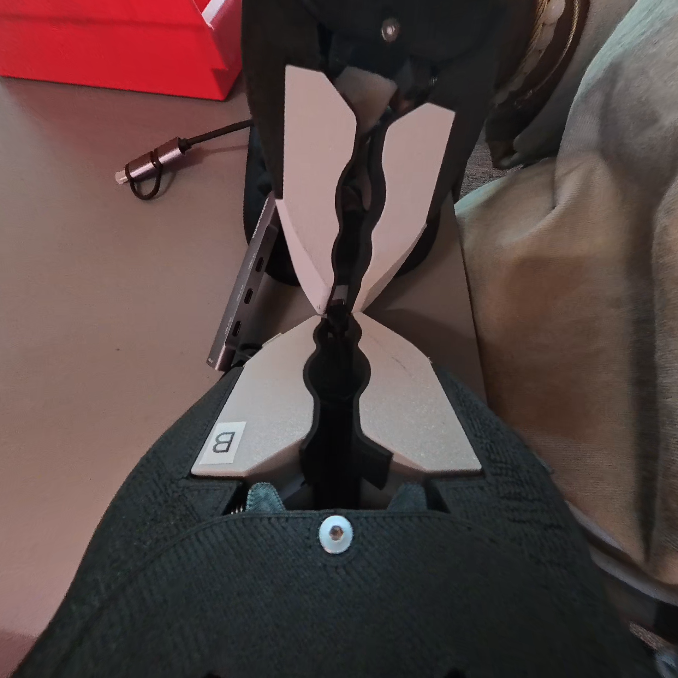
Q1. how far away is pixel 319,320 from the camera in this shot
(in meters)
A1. roughly 0.119 meters

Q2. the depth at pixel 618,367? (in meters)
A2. roughly 0.129 meters

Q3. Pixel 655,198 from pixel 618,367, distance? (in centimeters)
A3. roughly 7.4 centimeters

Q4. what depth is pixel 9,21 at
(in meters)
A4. roughly 0.224 meters

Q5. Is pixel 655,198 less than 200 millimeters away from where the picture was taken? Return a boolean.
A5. true

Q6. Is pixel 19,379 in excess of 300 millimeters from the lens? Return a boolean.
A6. false

